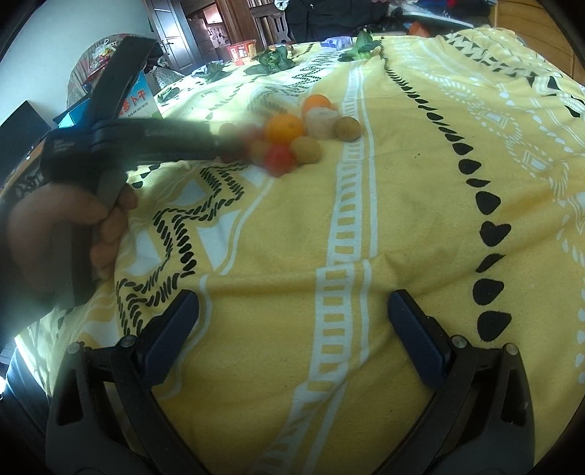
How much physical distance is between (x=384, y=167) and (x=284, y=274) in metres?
0.100

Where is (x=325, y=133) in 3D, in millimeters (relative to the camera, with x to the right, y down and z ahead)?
(34, -92, 192)

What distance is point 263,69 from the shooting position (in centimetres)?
48.3

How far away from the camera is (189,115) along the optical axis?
0.352 m

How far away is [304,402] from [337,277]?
0.060 meters

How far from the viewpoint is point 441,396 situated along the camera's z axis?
0.136 ft

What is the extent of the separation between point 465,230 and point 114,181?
22.9cm

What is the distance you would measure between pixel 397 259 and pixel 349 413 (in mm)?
75

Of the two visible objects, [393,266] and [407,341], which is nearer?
[407,341]

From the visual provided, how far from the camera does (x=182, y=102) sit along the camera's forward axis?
483mm

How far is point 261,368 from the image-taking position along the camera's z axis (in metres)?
0.085

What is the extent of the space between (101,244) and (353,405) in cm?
19.3

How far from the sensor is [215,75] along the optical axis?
2.054 feet

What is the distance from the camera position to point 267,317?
100mm

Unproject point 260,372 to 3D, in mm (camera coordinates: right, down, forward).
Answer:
(-12, 61, 84)

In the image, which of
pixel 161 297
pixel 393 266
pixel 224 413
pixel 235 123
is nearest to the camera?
pixel 224 413

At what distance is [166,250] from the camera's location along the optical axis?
139mm

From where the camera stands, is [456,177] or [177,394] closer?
[177,394]

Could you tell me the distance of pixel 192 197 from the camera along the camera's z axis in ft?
0.592

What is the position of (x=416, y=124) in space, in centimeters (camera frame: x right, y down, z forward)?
(11.7, -9.9, 16.4)

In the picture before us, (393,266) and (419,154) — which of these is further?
(419,154)

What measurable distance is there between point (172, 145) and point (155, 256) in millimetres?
78

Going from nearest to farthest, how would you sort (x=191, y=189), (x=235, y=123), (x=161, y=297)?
(x=161, y=297)
(x=191, y=189)
(x=235, y=123)
